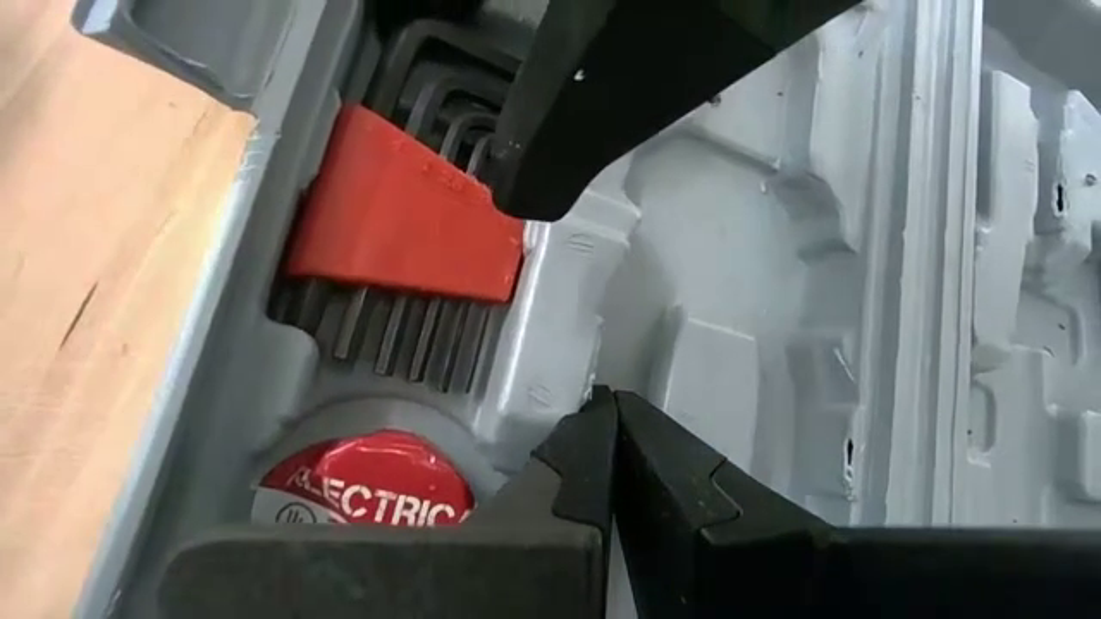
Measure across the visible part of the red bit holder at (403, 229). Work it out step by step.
Real span ~ 3.6 cm
Edge pixels: (314, 188), (521, 240)
Apparent span = sqrt((521 - 314)**2 + (240 - 188)**2) = 213 px
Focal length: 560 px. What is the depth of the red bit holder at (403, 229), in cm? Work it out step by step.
Depth = focal length * real span / apparent span = 560 * 3.6 / 213 = 9.5 cm
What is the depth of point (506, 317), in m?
0.100
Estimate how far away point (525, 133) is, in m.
0.081
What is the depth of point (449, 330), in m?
0.099
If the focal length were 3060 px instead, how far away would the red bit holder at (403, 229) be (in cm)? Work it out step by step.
Depth = focal length * real span / apparent span = 3060 * 3.6 / 213 = 51.7 cm
